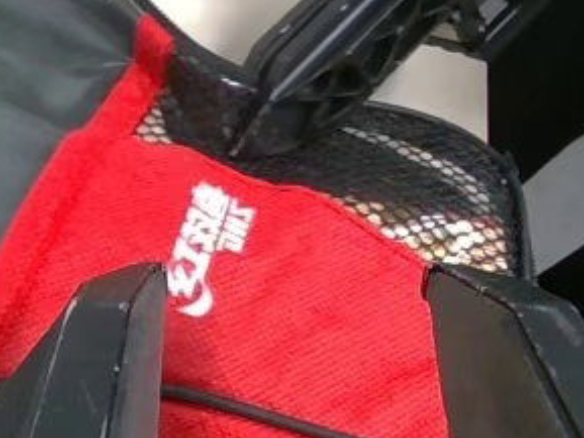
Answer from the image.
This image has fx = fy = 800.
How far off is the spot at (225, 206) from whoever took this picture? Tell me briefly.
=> Around 20 cm.
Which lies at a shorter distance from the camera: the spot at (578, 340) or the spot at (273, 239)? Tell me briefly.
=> Looks like the spot at (578, 340).
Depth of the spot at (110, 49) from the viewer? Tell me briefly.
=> Somewhere near 21 cm.
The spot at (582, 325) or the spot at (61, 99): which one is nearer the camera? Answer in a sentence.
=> The spot at (582, 325) is nearer the lens.
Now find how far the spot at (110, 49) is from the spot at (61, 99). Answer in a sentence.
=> The distance is about 2 cm.
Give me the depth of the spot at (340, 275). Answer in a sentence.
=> The spot at (340, 275) sits about 20 cm away.
